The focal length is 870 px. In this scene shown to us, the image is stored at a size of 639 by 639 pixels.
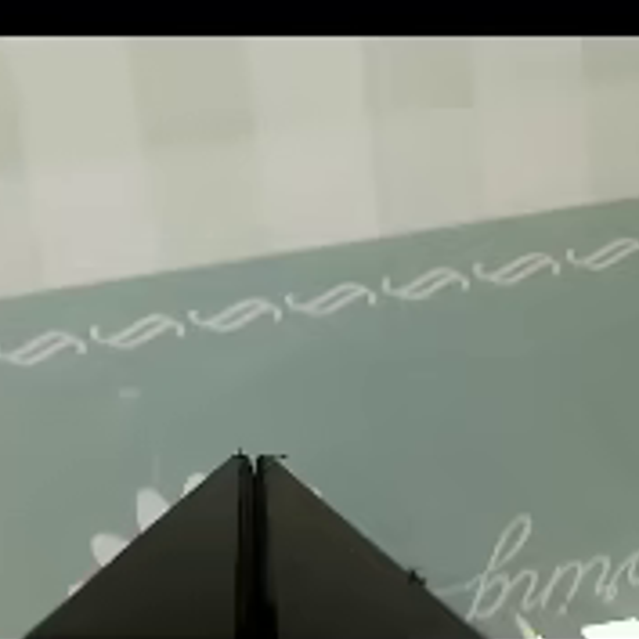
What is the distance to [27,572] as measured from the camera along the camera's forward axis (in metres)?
0.302

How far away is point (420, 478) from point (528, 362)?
0.059 meters

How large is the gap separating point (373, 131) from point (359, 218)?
30 mm

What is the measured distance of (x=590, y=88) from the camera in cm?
31.7

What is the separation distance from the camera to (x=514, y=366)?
1.072 ft

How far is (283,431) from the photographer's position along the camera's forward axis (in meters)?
0.314

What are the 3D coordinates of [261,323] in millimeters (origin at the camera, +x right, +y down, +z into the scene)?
(-21, 1, 308)

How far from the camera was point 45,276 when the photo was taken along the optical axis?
29.2 cm

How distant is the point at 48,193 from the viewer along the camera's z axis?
28.9cm

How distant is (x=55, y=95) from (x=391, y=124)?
0.374 ft

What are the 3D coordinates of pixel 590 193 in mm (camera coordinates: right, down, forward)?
(98, -46, 323)

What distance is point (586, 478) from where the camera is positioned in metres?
0.337

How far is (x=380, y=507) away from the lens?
1.062ft

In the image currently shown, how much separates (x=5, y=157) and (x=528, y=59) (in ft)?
0.600

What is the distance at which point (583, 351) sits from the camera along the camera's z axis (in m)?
0.331

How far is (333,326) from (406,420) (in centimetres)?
4.5

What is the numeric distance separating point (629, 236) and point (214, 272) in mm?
153

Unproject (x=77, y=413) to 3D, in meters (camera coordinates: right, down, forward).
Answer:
(-0.085, 0.033, 0.300)
